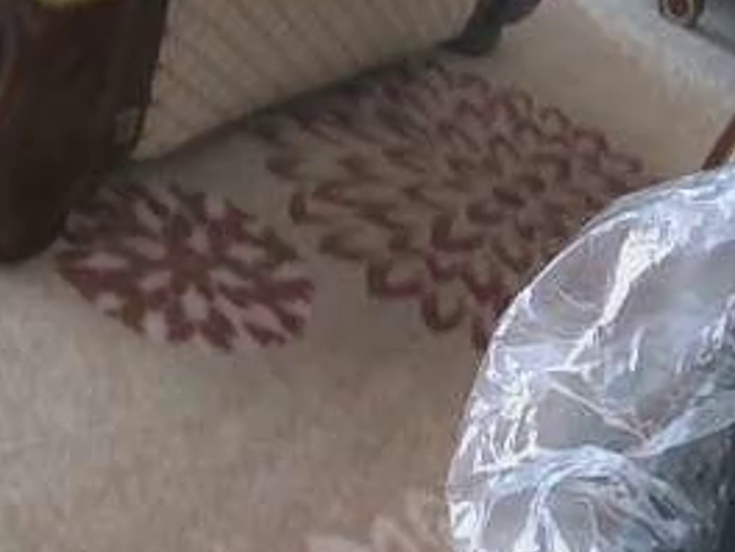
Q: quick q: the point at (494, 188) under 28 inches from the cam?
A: No
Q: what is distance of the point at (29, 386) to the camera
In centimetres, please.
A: Roughly 79.0 centimetres.
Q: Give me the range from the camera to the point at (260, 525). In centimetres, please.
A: Looks like 75.7 centimetres.
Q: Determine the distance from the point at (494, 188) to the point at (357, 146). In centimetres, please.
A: Roughly 15.8 centimetres in a straight line.
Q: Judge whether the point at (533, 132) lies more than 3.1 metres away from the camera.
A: No
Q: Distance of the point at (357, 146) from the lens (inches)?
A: Estimated at 47.4 inches.
